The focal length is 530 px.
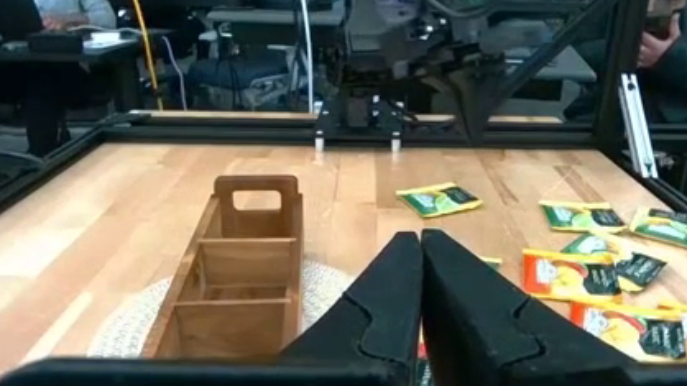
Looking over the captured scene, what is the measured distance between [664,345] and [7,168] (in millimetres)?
671

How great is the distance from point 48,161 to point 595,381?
28.01 inches

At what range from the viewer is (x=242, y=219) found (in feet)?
1.52

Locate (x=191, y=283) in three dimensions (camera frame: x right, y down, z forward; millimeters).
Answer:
(-100, 59, 361)

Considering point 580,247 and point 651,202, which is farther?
point 651,202

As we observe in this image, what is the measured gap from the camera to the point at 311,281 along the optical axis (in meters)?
0.44

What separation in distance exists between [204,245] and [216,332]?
0.08 meters

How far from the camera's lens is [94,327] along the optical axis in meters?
0.39

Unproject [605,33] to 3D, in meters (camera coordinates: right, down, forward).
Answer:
(0.363, -0.220, 0.701)

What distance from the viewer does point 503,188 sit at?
63.0cm

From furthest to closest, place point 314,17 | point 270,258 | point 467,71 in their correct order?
point 314,17, point 467,71, point 270,258

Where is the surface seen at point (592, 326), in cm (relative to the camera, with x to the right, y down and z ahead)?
(17.9, 9.6, 37.8)

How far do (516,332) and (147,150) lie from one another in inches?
29.70

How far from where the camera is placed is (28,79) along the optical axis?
229.3cm

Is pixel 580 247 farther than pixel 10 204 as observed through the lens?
No

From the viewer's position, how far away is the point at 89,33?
91.72 inches

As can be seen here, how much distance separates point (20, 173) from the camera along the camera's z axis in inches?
24.34

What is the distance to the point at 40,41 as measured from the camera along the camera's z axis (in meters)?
2.06

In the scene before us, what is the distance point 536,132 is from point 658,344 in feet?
1.58

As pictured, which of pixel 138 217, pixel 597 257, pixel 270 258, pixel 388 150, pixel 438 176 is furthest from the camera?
pixel 388 150

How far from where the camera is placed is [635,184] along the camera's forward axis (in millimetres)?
637

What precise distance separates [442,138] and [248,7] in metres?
0.65

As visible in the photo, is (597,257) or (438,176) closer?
(597,257)
